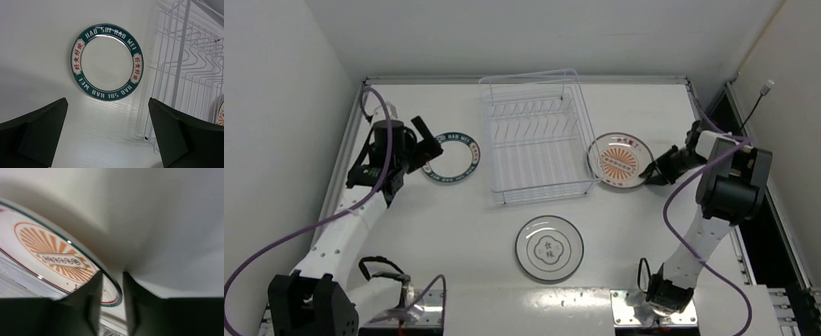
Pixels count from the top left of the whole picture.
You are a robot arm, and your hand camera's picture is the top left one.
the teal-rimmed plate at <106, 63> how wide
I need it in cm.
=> 17.9 cm.
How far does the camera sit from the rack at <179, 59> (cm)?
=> 42.1 cm.
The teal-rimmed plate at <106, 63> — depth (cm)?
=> 32.8 cm.
